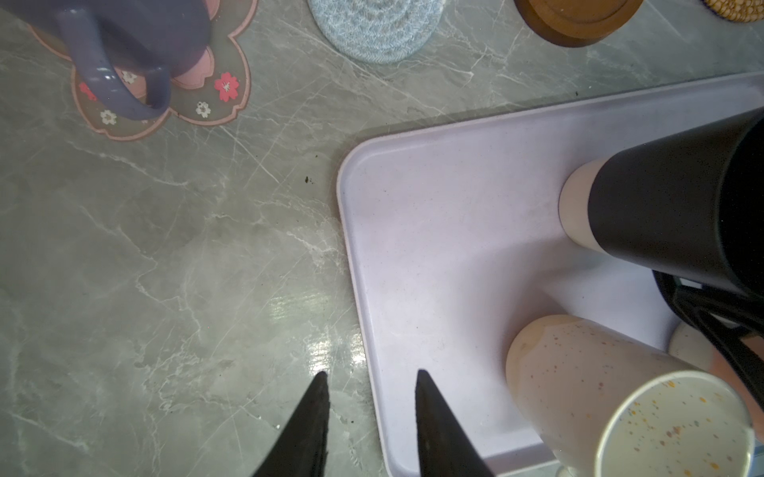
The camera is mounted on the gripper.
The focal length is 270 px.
[request] Please say whether the lavender mug at [149, 37] lies to the right of the robot's hand. (yes/no)
[reply] no
[request] how much do i slide the jaws over and up or down so they're lined up on the pink flower-shaped coaster at [211, 92]
Use inches. Reply in plain English.
[reply] You'd go 4 in left and 3 in up.
[request] How much approach distance remains between the fingertips and the lavender mug at [149, 37], in inches? Reply in plain English.
[reply] Roughly 5 in.
[request] How far in front of the end effector tip, along its axis, is the pink flower-shaped coaster at [211, 92], in inches? Reply in plain English.
[reply] I'd say 6 in.
[request] Wrist camera view: which way, up or down, to aim the gripper at the lavender mug at [149, 37]? Reply in plain English.
[reply] The answer is up.
